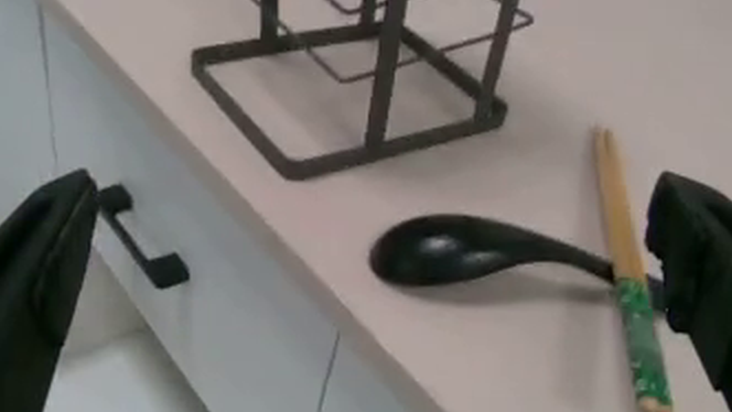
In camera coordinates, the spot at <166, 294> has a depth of 0.500 m.
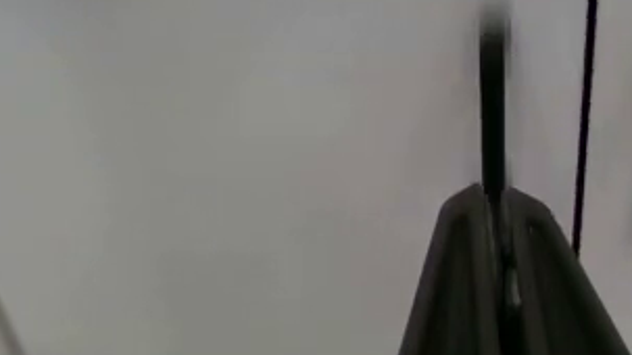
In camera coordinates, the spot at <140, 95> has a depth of 0.380 m.
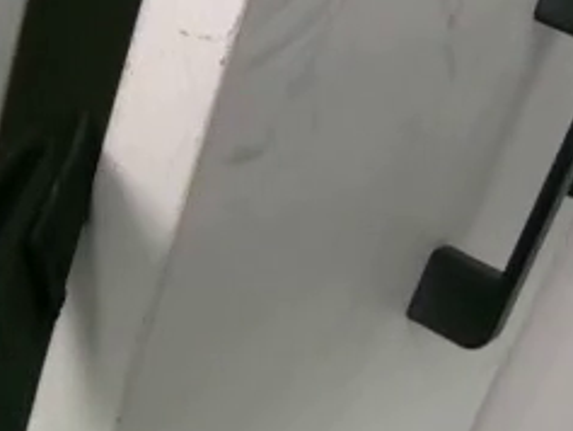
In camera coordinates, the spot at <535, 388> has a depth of 0.613 m.
